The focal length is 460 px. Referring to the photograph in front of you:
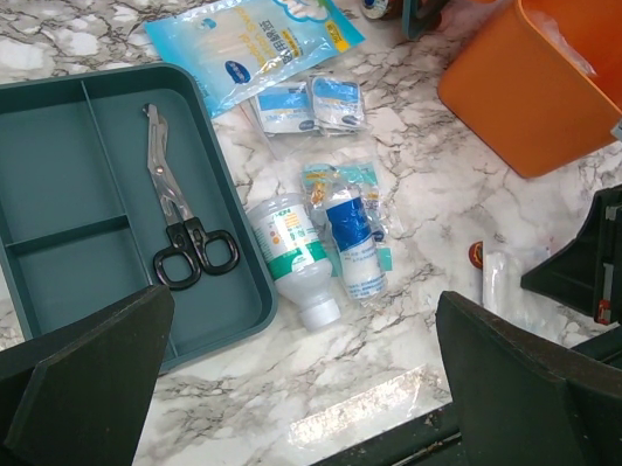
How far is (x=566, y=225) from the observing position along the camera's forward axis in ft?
1.578

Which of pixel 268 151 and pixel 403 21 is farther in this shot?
pixel 403 21

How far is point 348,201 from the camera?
35.2 cm

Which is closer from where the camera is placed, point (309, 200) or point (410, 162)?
point (309, 200)

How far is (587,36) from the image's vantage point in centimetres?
53.2

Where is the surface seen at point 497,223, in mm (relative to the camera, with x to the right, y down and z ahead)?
(185, -9, 450)

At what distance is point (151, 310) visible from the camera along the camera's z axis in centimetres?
13.3

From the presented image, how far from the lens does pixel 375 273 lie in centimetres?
35.5

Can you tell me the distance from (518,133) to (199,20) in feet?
1.017

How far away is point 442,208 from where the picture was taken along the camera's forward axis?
1.419 ft

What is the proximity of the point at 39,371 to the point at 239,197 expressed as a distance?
0.265 m

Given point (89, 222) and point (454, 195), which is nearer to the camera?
point (89, 222)

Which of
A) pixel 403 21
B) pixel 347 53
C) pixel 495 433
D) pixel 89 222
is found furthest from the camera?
pixel 347 53

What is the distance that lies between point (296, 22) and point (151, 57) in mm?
131

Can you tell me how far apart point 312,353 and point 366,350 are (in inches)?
1.83

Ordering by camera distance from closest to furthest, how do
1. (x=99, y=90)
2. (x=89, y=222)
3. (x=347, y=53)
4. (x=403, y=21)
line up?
(x=89, y=222) → (x=99, y=90) → (x=403, y=21) → (x=347, y=53)

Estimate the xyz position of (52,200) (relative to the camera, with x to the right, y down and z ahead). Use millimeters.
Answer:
(-182, -23, 322)

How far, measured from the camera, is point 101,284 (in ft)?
1.043

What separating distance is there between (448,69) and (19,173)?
0.381m

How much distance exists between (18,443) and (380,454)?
1.076ft

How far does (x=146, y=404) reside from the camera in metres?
0.129

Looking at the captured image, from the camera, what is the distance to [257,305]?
1.143 ft

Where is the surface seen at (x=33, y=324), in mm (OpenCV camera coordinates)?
(-175, 58, 288)
